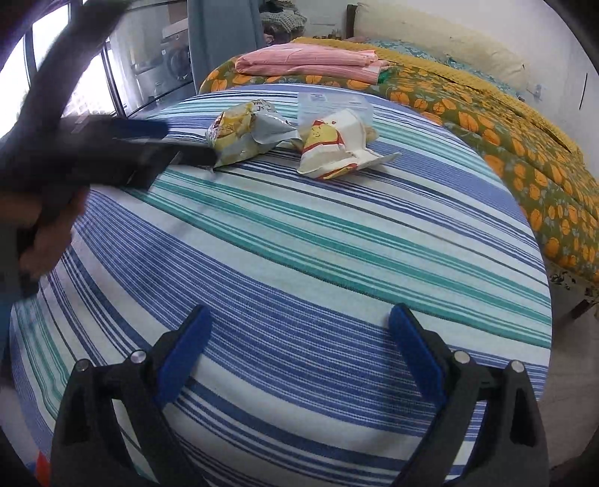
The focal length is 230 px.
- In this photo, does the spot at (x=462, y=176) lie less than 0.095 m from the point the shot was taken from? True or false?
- False.
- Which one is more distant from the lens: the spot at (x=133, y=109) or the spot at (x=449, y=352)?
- The spot at (x=133, y=109).
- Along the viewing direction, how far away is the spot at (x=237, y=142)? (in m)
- 0.177 m.
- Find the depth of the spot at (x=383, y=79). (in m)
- 0.396 m.
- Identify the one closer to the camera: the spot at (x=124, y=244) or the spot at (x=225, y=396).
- The spot at (x=225, y=396).
